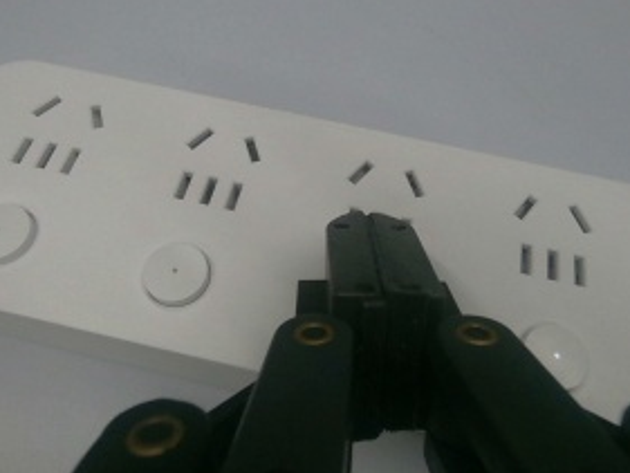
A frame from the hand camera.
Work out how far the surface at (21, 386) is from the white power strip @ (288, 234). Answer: Around 8.1 cm
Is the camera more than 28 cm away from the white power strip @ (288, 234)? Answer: Nope
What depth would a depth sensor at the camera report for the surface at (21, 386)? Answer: Around 12.6 cm
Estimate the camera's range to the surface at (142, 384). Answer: Around 12.8 cm
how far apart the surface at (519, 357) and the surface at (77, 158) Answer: Around 10.8 cm
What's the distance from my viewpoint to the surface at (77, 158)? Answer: Around 12.0 cm
